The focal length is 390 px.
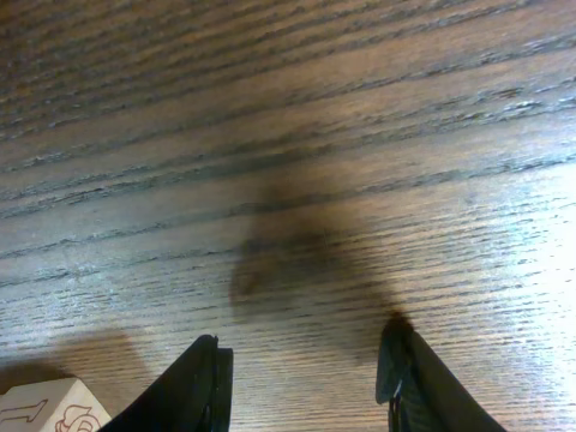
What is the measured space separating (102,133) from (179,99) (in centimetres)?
2.0

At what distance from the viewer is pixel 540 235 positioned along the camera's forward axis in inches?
3.14

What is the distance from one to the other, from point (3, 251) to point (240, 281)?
0.213ft

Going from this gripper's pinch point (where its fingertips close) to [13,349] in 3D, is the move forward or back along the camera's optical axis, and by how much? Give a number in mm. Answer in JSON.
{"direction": "forward", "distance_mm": 26}

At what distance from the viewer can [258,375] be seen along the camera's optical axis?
110 millimetres

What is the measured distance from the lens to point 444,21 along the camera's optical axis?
6.4 cm

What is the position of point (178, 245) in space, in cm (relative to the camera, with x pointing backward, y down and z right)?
(-9.3, 0.7, -2.6)

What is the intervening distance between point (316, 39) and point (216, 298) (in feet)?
0.212

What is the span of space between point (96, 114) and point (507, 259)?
3.62 inches

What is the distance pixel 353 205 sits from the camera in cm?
8.2

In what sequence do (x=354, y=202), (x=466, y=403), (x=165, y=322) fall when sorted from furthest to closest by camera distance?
1. (x=165, y=322)
2. (x=354, y=202)
3. (x=466, y=403)

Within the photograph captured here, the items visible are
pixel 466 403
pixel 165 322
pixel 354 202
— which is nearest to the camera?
pixel 466 403

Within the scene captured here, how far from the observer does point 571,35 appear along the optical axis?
0.063m

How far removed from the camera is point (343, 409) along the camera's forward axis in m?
0.112

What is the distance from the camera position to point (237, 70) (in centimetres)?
7.2

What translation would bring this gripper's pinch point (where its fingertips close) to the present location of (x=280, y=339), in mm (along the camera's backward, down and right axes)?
(-8, -2, 0)

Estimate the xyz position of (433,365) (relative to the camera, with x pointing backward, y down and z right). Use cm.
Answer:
(-7.3, 2.8, 2.7)

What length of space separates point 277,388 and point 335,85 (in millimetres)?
85

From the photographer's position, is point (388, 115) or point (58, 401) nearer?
point (388, 115)

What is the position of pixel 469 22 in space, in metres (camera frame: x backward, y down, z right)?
(-0.064, -0.032, 0.030)

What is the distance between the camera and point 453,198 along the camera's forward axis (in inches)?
3.09

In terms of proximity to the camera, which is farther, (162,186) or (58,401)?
(58,401)

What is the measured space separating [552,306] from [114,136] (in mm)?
103

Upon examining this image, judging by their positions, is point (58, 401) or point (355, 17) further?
point (58, 401)

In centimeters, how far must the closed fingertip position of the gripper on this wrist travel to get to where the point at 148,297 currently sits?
3.8

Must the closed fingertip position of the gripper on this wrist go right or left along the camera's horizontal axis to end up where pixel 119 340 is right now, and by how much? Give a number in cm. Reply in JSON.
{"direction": "left", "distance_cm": 4.7}

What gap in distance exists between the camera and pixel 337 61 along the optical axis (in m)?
0.069
